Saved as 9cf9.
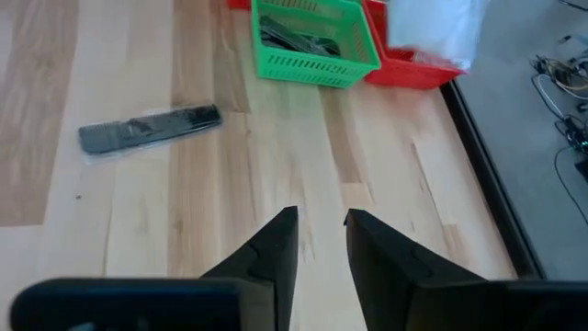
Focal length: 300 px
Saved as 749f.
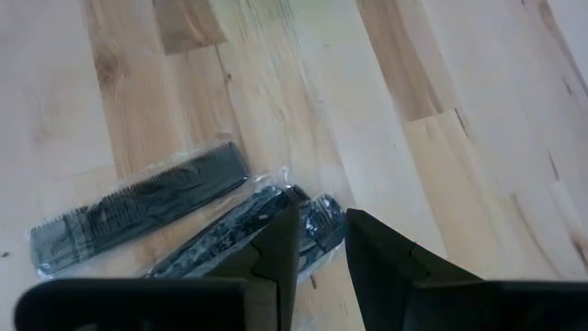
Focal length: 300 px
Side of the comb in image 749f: left.
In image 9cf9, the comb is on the left.
